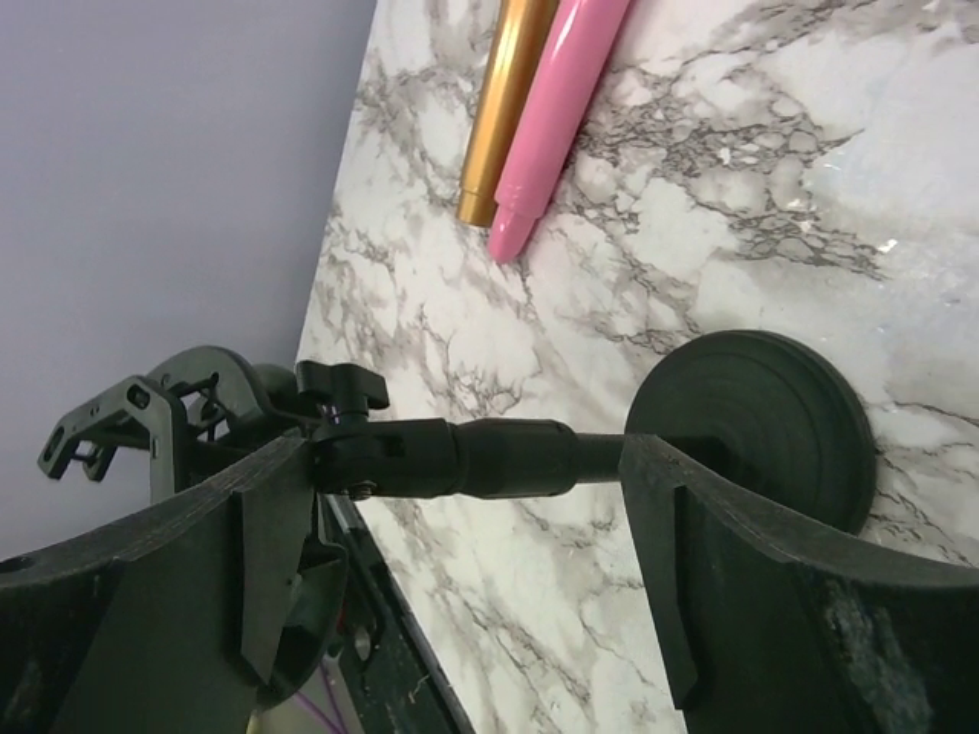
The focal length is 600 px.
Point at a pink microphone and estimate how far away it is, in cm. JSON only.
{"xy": [586, 23], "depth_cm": 30.6}
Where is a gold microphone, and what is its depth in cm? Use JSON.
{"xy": [522, 26], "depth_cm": 35.1}
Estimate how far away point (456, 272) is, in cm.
45.2
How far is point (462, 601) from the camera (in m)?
0.43
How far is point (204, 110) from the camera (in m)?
0.59
